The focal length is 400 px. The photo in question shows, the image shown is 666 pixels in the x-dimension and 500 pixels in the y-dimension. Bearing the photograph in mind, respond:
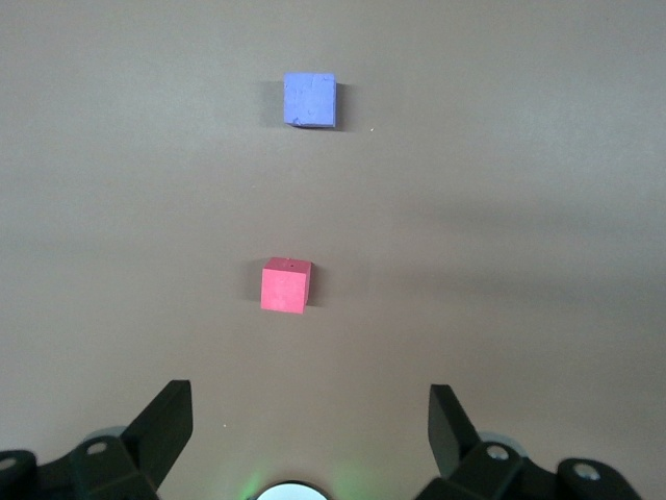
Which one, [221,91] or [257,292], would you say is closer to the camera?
[221,91]

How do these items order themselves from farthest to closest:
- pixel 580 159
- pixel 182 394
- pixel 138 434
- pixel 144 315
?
pixel 144 315
pixel 580 159
pixel 182 394
pixel 138 434

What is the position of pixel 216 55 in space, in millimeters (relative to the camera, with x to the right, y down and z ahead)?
(-160, -266, 537)

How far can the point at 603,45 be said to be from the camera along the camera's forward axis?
0.512 meters

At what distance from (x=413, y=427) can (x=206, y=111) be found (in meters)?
0.580

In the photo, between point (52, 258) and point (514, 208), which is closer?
point (514, 208)

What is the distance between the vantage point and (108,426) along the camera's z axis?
689mm

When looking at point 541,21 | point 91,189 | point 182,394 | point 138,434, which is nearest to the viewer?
point 138,434

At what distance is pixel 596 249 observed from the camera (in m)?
0.575

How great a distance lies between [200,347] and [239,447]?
194mm

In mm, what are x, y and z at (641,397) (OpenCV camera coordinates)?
(478, 224, 627)

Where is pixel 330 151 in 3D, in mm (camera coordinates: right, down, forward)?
(-8, -143, 561)

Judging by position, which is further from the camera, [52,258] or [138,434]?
[52,258]

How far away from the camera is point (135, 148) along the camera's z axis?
22.51 inches

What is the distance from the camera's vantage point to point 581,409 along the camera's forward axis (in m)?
0.637

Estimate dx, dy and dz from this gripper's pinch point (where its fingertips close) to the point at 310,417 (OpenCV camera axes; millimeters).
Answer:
(-32, 207, 501)

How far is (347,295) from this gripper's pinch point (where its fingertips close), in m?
0.447

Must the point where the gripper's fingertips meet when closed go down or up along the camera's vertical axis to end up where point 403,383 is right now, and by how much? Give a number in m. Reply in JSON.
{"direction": "down", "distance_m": 0.144}

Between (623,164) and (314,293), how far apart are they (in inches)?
18.40

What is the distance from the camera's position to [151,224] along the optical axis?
0.599 metres

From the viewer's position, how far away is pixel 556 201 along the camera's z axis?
1.843ft

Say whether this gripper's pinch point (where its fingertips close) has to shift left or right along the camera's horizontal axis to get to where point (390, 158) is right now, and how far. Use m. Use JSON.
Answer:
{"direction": "right", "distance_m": 0.086}

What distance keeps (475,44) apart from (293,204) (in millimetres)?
320

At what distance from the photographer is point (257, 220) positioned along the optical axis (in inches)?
23.20

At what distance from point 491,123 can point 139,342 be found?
624mm

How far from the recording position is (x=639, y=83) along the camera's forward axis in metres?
0.521

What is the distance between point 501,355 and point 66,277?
0.688 m
